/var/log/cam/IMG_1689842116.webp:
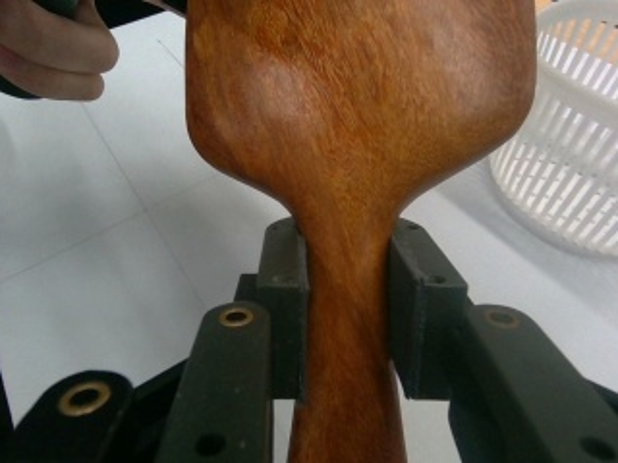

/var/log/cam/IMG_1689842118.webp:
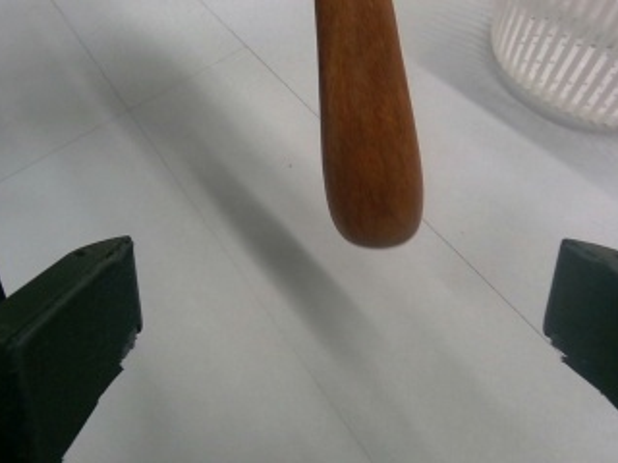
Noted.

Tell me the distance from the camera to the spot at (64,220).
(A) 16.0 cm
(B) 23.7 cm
B
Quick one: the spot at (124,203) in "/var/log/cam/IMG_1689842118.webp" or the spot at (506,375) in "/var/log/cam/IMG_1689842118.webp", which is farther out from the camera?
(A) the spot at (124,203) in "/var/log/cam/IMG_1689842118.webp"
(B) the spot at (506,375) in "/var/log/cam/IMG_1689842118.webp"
A
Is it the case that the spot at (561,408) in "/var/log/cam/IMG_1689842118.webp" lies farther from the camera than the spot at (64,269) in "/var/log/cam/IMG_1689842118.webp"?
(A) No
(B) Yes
B
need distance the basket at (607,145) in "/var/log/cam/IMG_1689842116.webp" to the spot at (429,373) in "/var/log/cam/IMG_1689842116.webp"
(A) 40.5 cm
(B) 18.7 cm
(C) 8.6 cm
B
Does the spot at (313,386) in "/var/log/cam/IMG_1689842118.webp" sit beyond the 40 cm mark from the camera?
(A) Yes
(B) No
B
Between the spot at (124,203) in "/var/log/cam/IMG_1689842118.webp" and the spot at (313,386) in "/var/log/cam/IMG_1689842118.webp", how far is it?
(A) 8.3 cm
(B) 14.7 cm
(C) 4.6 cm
B
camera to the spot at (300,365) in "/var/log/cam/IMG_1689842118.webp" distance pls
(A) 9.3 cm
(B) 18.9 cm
B
